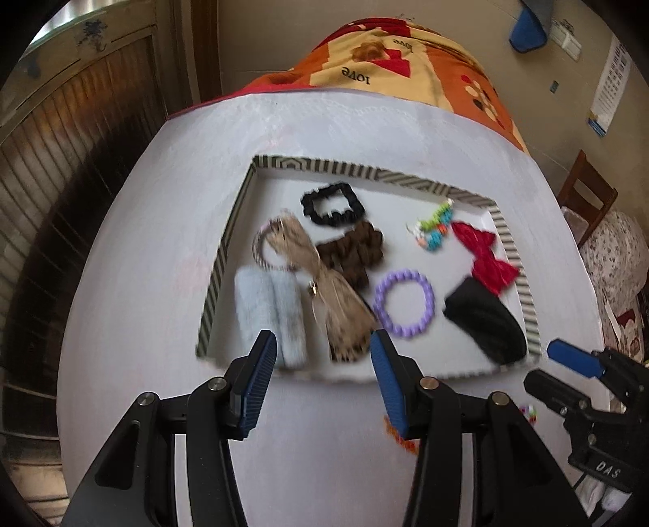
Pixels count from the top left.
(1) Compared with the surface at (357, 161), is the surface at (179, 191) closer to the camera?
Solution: yes
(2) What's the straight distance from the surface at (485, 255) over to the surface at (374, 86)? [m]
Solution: 0.326
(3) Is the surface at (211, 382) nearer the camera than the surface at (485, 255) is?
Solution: yes
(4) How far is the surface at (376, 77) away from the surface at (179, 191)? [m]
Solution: 0.378
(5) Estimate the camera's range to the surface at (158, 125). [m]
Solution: 0.407
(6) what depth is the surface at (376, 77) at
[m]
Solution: 0.341
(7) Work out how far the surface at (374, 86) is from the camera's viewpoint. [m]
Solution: 0.336
